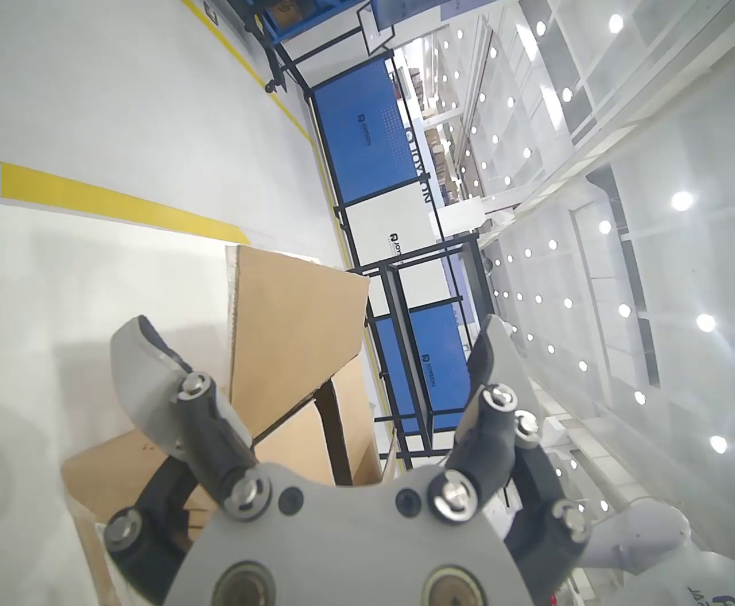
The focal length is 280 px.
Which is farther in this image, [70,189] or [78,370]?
[70,189]

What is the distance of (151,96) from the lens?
1.08m

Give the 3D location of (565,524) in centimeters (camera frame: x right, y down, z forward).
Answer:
(5.1, 5.2, 6.1)

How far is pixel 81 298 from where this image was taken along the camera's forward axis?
0.728 feet

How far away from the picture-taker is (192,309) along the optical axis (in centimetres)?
33.6

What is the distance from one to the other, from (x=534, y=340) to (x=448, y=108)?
15.814ft

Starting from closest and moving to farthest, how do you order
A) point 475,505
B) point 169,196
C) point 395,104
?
point 475,505 → point 169,196 → point 395,104

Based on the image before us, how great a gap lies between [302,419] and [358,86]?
366.3 cm

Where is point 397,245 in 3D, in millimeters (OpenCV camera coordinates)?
(495, -679, 3024)

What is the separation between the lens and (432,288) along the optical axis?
3.05 m

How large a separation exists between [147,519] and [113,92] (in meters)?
1.46

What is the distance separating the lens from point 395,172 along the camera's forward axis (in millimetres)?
2931

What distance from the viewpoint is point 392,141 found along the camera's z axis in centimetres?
289.0

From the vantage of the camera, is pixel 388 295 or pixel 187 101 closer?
pixel 388 295

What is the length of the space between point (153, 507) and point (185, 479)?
0.01 m

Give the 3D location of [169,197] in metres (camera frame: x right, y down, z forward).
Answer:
(-0.729, -0.443, 1.071)

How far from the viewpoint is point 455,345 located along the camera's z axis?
3.00 metres

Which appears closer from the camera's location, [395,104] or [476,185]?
[395,104]

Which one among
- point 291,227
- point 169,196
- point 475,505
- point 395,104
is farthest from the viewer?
point 395,104

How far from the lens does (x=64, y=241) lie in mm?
218

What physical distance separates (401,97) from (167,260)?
134.30 inches

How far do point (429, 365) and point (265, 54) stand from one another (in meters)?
3.38

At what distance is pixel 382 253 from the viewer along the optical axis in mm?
3069
